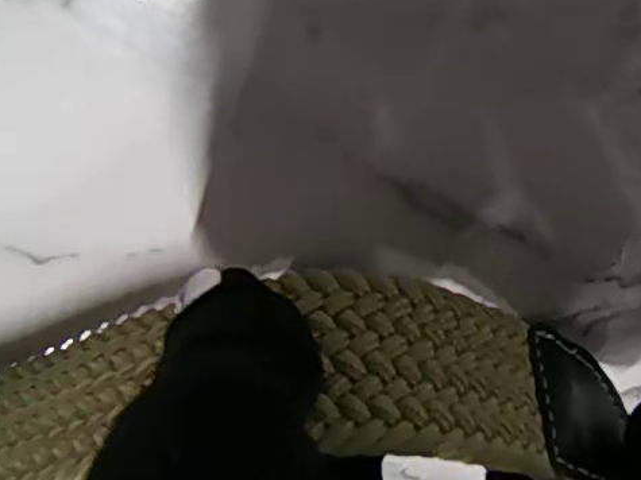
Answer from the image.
Judge whether the surface at (298, 64) lies more than 20 centimetres away from the camera.
No.
I want to know how far the surface at (298, 64) is from the surface at (595, 184). A rough figure will do.
5 centimetres.
Say the depth of the surface at (168, 105). A rough figure will do.
11 centimetres.
How far would I have to move to get from the surface at (31, 131) to the surface at (29, 379) in a straight line? A rough figure will do.
5 centimetres.
Who's farther from the camera here, the surface at (29, 379) or the surface at (293, 136)?
The surface at (29, 379).
